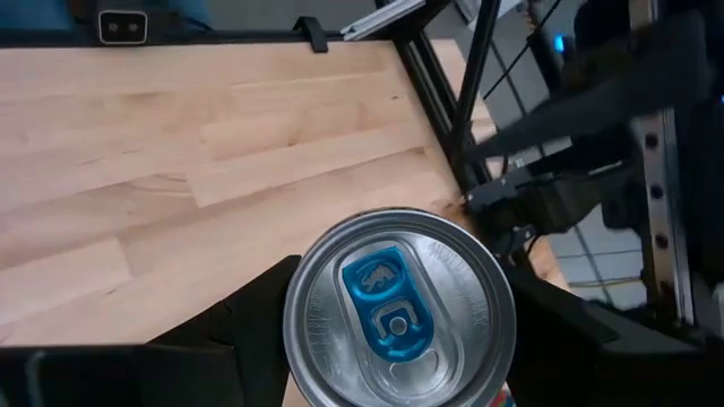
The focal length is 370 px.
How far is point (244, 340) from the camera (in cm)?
6.2
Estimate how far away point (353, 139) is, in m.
0.536
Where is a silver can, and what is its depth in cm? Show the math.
Location: (401, 306)
Edge pixels: (285, 308), (514, 308)
Apparent size = 514 − 285 = 229 px
Actual size ≈ 5.0 cm
Depth = focal length × actual size ÷ apparent size = 370 × 5.0 ÷ 229 = 8.1 cm
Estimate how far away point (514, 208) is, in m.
0.573
